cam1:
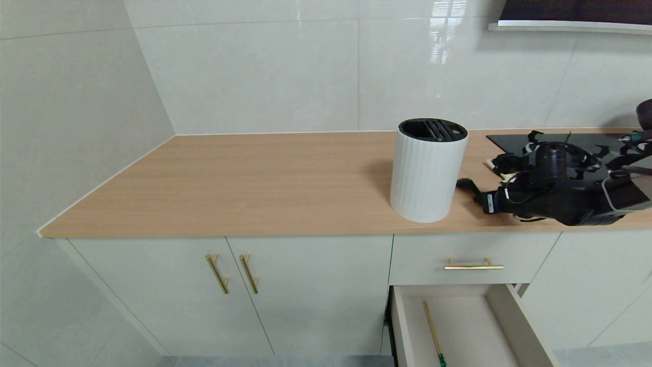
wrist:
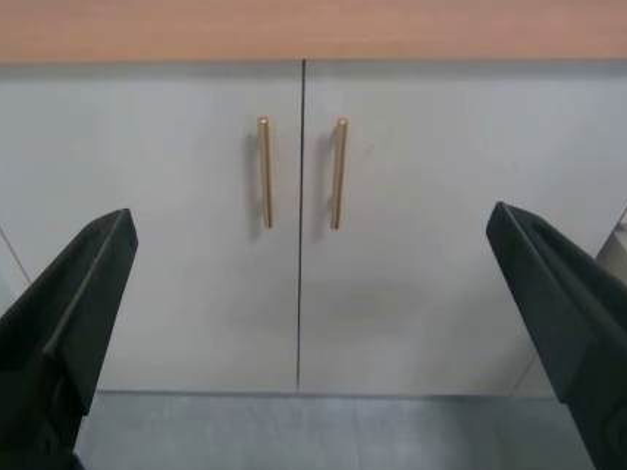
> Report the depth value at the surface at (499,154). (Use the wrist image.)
0.528 meters
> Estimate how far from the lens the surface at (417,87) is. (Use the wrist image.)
0.469 meters
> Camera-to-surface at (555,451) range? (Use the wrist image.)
0.932 meters
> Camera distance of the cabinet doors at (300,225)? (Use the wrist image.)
0.594 meters
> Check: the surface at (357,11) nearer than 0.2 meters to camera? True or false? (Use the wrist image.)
false
